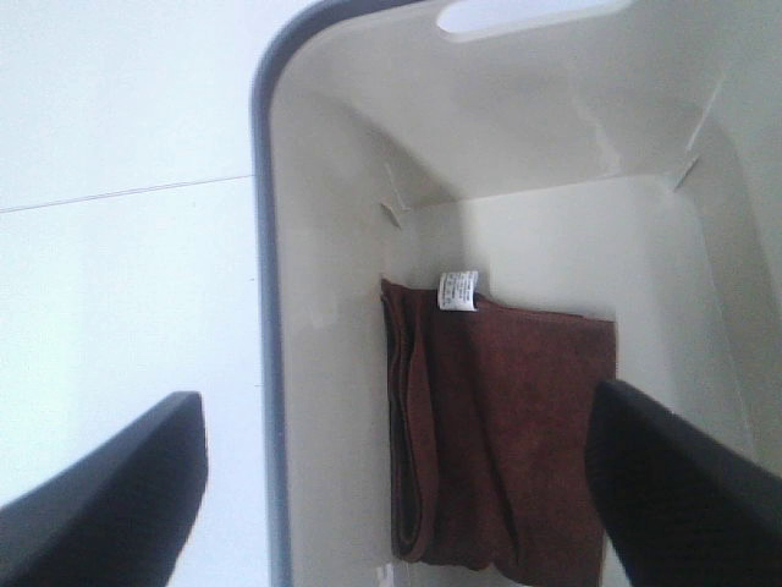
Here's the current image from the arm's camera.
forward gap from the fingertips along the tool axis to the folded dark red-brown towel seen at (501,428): 21.6 cm
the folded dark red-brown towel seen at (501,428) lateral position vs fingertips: right by 7.2 cm
